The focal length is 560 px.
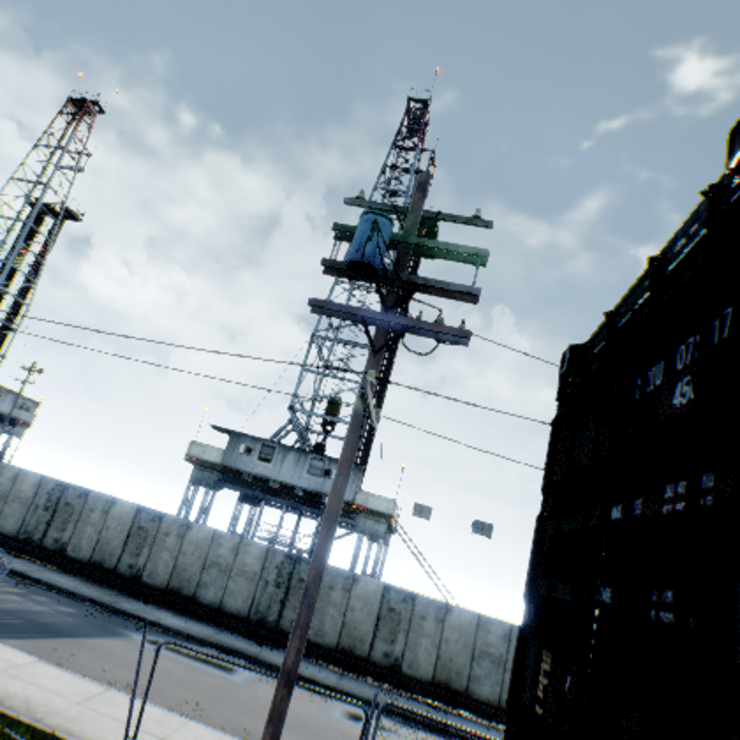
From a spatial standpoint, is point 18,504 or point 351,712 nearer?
point 351,712

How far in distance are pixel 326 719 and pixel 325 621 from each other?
21.4ft

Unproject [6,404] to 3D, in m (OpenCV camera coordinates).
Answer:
(-27.72, 2.60, 40.66)

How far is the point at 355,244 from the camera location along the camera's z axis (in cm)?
789

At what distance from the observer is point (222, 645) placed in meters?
19.3

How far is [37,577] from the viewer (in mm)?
20453

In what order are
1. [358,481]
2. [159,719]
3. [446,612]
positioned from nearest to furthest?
1. [159,719]
2. [446,612]
3. [358,481]

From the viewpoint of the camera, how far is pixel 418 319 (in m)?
7.94

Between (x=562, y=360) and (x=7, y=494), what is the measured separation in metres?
27.5

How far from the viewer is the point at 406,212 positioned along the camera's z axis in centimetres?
880

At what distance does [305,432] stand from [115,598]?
59.9 ft

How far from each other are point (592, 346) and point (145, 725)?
11.6 meters

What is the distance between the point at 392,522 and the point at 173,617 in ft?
36.8

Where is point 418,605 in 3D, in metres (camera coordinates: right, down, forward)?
(1.76, 9.03, 22.26)

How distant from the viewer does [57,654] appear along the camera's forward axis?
13660mm

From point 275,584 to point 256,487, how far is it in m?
10.6

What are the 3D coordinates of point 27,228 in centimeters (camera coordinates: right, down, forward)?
(-2841, -1173, 4394)

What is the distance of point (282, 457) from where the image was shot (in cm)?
2793

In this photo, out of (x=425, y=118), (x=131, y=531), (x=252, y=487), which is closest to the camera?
(x=131, y=531)

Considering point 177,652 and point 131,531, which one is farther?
point 131,531

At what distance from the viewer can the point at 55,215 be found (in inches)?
1982

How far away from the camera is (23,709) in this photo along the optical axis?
9.76 metres

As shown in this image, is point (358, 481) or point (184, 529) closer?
point (184, 529)
